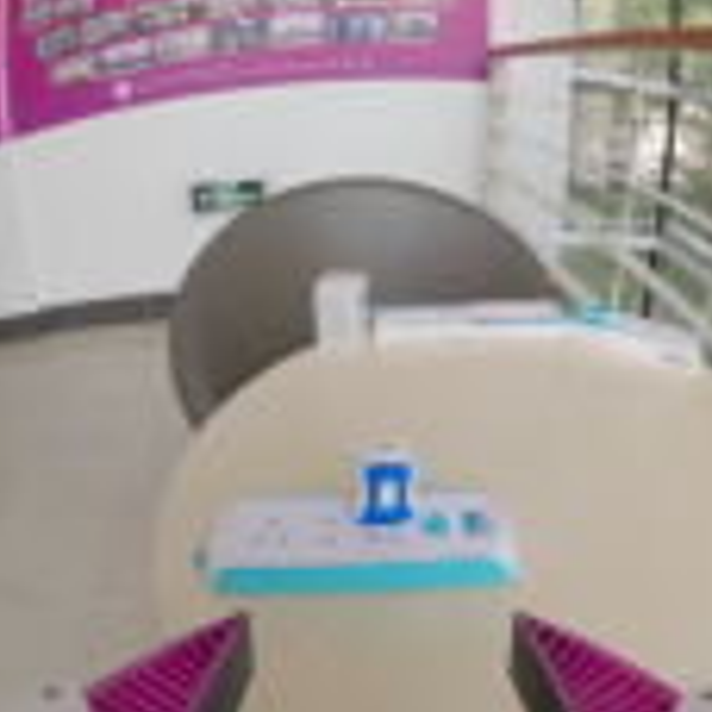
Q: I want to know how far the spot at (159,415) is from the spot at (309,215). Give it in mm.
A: I'd say 1073 mm.
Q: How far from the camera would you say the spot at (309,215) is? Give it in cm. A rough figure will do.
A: I'd estimate 118 cm.
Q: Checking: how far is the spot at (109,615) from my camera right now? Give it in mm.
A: Maybe 1133 mm.
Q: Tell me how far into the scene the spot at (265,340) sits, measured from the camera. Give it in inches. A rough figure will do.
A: About 44 in.
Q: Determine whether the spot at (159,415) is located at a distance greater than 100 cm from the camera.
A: Yep.
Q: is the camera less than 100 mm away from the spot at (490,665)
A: Nope.
